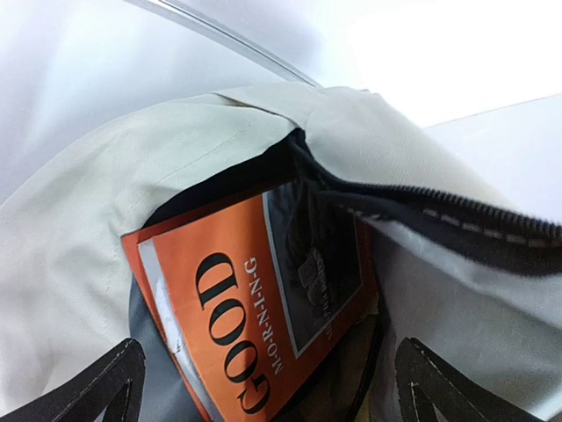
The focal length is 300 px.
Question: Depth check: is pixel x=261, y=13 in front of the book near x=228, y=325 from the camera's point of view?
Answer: no

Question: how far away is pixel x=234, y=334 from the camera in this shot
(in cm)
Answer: Somewhere near 17.0 cm.

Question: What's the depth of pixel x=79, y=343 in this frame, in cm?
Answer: Close to 13.9 cm.

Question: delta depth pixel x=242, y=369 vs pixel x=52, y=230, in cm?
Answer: 2.7 cm.

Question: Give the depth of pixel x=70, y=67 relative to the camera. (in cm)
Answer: 18.0 cm.

